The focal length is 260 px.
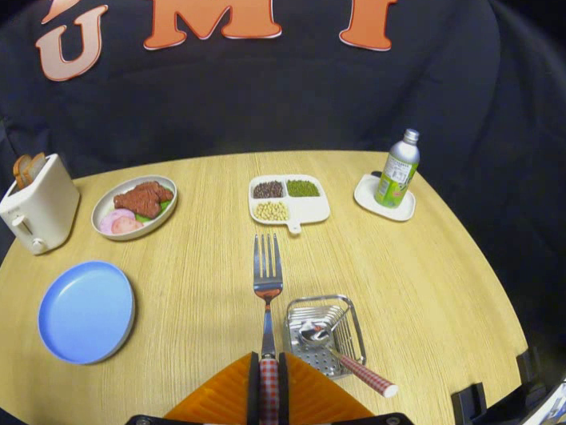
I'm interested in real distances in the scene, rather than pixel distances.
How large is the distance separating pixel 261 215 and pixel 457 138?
2.422 feet

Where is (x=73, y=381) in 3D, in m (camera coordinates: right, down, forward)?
(-0.318, 0.274, 0.210)

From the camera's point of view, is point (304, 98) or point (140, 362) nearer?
point (140, 362)

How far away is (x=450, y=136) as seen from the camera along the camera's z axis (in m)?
0.71

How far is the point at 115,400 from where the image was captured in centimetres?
20.5

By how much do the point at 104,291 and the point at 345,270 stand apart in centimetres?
39.9

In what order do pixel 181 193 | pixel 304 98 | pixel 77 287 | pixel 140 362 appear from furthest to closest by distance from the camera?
pixel 304 98 → pixel 181 193 → pixel 77 287 → pixel 140 362

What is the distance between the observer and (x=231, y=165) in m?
0.65

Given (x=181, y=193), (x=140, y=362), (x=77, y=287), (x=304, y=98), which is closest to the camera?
(x=140, y=362)

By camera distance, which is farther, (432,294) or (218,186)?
(218,186)

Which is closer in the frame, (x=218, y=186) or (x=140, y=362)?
(x=140, y=362)

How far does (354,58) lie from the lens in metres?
0.56

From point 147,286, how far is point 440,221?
1.959 feet

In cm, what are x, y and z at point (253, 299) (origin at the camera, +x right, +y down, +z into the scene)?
(-4.3, 14.4, 35.8)

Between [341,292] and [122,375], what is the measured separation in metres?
0.35

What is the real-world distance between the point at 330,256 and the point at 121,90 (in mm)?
743

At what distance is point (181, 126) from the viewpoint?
68.7 cm

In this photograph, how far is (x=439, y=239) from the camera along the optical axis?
461 mm

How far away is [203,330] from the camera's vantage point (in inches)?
12.38

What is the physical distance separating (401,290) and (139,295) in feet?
1.38

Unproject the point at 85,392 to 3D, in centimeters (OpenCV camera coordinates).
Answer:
(-28.8, 28.3, 20.2)

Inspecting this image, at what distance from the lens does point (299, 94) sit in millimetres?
645

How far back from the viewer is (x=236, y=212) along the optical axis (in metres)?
0.51
